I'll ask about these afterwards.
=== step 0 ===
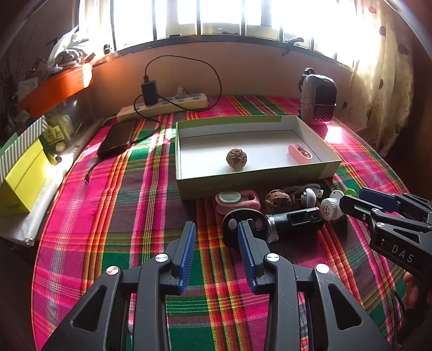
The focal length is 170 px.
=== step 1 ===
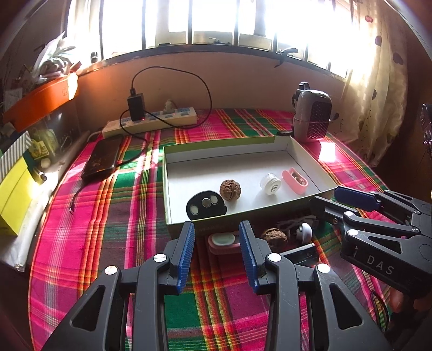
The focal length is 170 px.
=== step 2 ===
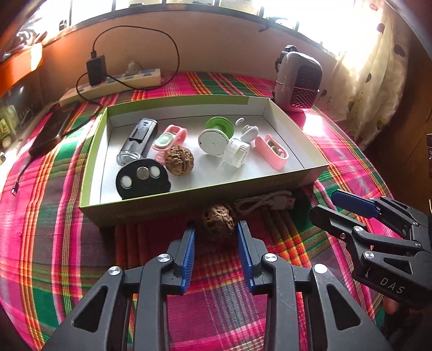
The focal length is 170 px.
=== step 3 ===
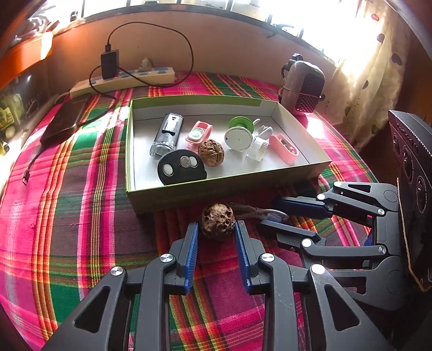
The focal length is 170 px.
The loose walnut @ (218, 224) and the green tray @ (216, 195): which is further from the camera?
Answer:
The green tray.
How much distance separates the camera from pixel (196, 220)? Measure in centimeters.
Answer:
13.8 cm.
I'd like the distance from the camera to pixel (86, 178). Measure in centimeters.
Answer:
13.8 cm.
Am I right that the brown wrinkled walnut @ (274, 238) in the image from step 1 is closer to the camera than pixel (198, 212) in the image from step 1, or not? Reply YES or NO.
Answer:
YES.
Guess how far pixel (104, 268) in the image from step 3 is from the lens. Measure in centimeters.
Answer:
9.6 cm.
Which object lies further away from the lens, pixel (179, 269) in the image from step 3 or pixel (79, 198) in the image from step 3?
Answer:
Pixel (79, 198) in the image from step 3.
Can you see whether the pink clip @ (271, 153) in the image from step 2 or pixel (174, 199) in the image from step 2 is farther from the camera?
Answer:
The pink clip @ (271, 153) in the image from step 2.
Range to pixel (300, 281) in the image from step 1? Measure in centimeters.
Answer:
6.2 cm.
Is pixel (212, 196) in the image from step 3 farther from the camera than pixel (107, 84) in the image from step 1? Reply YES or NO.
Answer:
NO.
